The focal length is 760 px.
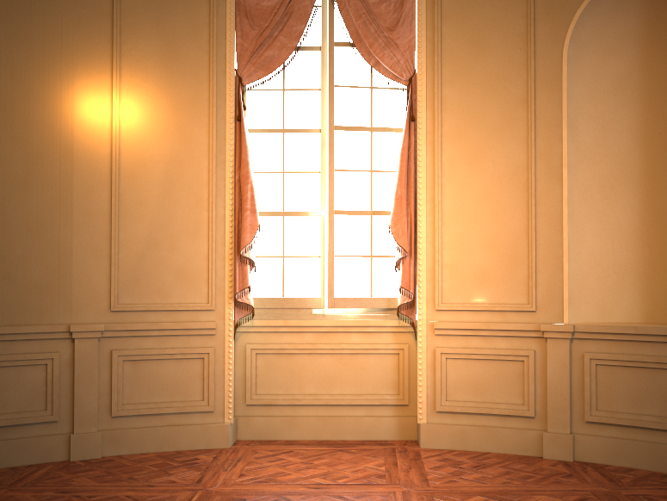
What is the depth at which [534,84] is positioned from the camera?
5152 millimetres

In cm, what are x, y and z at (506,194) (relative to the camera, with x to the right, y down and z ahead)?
(119, -39, 521)

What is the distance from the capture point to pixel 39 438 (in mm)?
4968

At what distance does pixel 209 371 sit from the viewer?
537 cm

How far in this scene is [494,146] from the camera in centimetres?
526

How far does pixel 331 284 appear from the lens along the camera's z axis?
5.56 meters

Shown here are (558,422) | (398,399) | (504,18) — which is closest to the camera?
(558,422)

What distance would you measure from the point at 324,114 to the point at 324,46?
51 cm

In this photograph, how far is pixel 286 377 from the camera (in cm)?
568

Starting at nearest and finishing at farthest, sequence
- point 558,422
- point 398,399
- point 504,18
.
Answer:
point 558,422, point 504,18, point 398,399

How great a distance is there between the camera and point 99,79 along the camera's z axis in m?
5.26

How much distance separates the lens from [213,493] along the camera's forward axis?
13.8 feet

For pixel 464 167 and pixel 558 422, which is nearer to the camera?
pixel 558 422

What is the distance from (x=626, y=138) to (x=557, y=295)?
1217mm

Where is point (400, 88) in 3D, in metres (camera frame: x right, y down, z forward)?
(0.49, -1.17, 5.50)

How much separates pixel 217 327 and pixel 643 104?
3340 millimetres

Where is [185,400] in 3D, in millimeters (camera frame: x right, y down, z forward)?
(-1030, 1048, 5357)

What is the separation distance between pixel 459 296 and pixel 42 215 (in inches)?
112

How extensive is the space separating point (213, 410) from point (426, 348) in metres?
1.56

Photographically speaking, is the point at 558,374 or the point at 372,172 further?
the point at 372,172

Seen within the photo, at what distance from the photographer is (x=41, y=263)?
5.05 m

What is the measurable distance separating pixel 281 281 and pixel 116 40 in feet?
6.64
